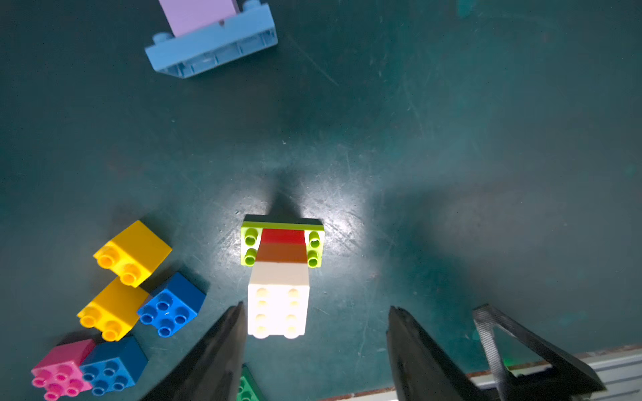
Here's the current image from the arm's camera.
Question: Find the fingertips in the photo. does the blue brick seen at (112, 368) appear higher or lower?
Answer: lower

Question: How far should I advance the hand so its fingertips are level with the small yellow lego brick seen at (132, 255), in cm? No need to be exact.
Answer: about 5 centimetres

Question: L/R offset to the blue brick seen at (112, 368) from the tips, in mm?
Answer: left by 163 millimetres

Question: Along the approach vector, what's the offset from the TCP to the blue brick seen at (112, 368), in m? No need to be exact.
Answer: about 0.04 metres

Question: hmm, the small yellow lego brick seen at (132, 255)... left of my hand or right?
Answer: left

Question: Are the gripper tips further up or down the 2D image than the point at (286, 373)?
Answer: up

